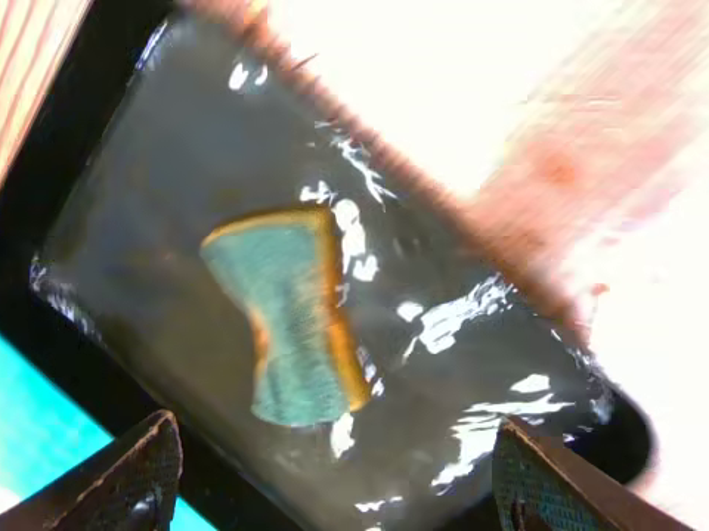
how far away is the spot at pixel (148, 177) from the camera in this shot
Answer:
0.227 metres
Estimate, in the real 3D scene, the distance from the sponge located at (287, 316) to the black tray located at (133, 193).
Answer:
0.101 metres
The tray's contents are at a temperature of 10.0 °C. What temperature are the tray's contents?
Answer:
The tray's contents are at 10.0 °C.
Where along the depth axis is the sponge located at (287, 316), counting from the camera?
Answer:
0.208 metres
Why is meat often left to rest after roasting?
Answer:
Resting lets the juices settle back through the meat, so less is lost when it is cut.
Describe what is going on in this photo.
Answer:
A gripper's two dark fingers reach in from the bottom edge over a black tray holding a green and yellow-orange sponge. The tray's surface is shiny with bright reflections, and it sits on a wooden surface. A patch of bright turquoise shows in the lower left corner.
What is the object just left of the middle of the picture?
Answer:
It is a sponge that is narrower in the middle than at its ends.
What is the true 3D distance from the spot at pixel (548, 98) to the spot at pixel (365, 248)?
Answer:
0.095 metres
